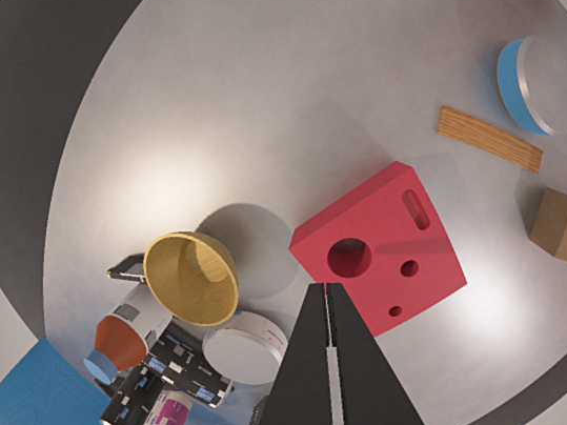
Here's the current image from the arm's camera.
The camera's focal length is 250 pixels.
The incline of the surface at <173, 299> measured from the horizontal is 71°.
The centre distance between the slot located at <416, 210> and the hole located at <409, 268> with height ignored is 0.042 meters.
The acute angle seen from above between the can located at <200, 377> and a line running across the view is 35°.
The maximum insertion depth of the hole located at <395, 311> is 0.009 meters.
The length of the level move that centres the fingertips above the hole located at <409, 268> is 0.060 meters.
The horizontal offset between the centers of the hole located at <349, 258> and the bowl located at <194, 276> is 0.123 meters.
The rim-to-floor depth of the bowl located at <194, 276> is 0.040 meters.
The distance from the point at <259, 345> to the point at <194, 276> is 0.088 meters.
